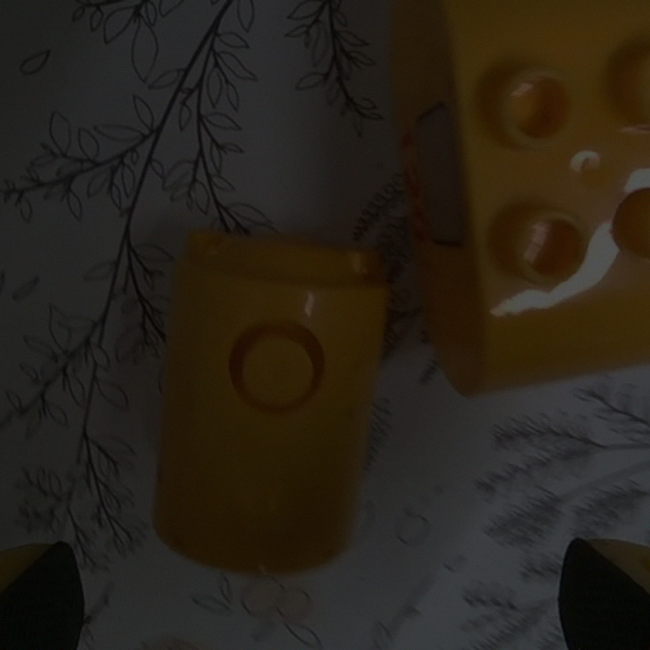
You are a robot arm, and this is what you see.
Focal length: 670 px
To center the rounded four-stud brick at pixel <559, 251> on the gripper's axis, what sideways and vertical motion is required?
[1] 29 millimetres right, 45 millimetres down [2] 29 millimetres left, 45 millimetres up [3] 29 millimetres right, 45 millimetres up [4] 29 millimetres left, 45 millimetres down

3

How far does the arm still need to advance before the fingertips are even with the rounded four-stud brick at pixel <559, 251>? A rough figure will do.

8 millimetres.

